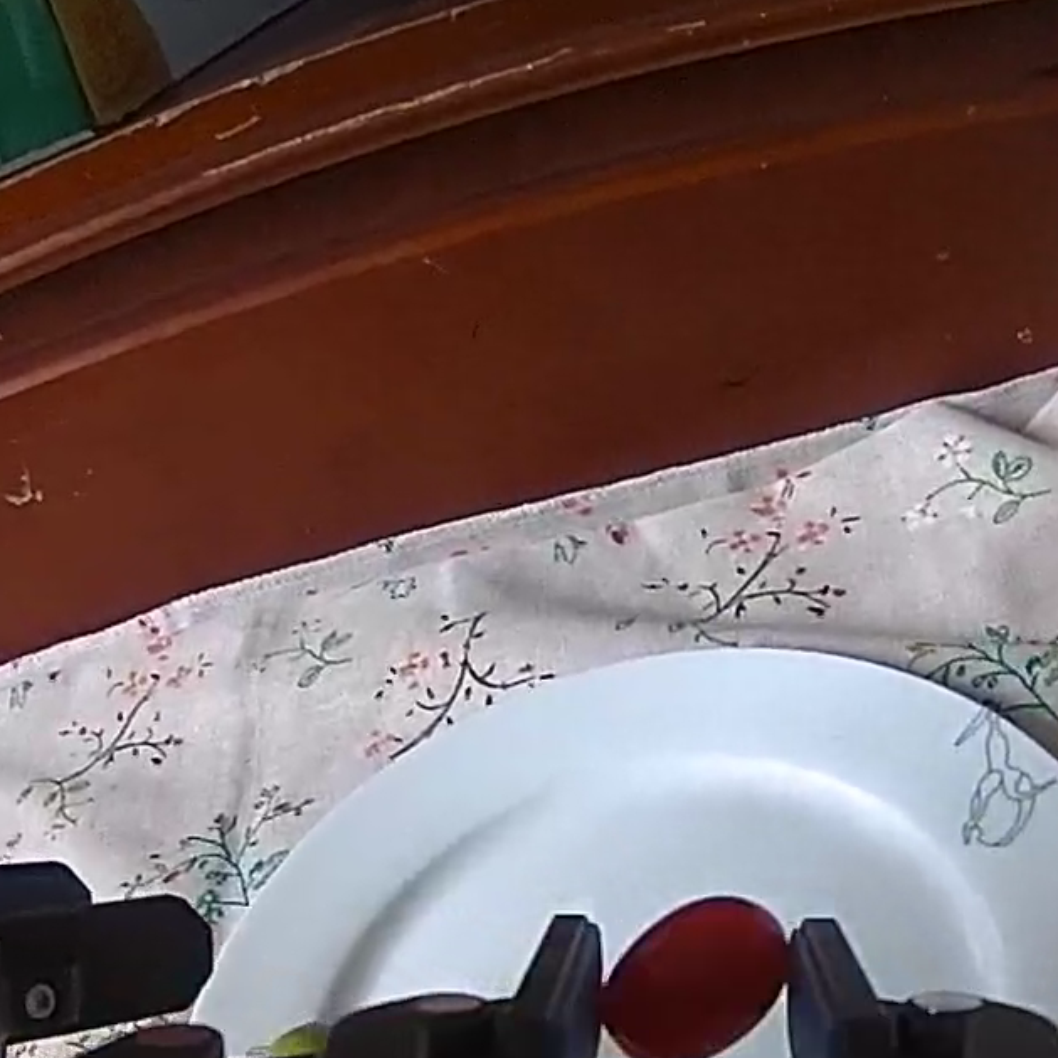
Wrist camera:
**Question:** Of the red fruit and the white plate, which one is farther from the camera?
**Answer:** white plate

**Question:** I'd like to know the width of the red fruit. Report lengths in cm. Digits only.
**Answer:** 2.3

